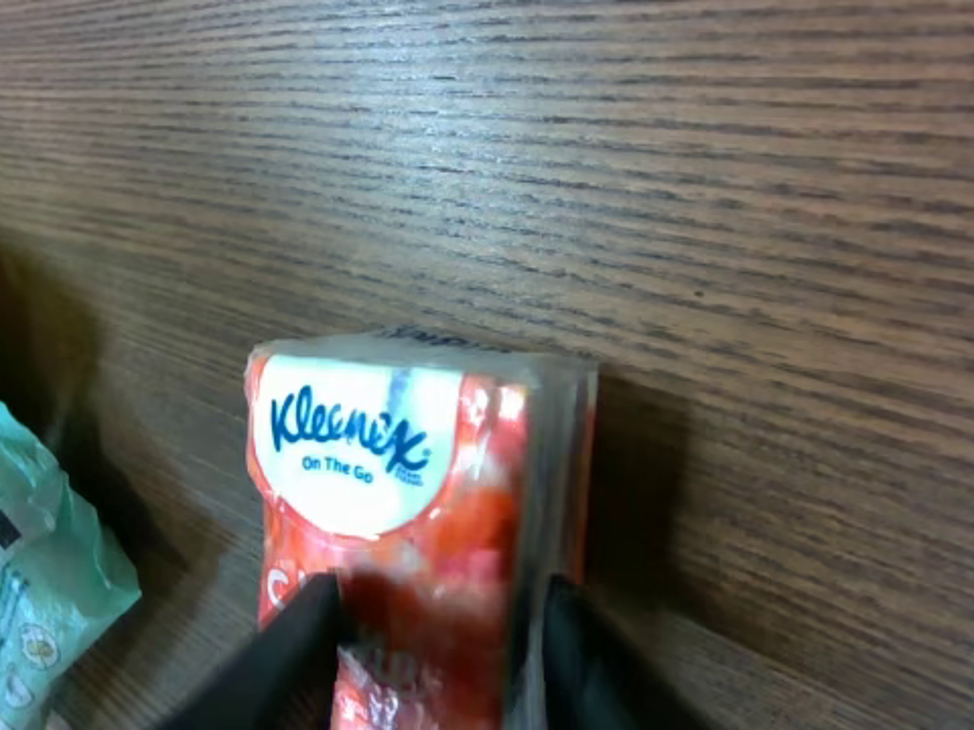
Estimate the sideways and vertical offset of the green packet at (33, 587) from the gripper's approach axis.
It's 98 millimeters to the left and 43 millimeters down in the gripper's frame.
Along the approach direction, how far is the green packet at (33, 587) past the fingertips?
Looks like 48 millimeters.
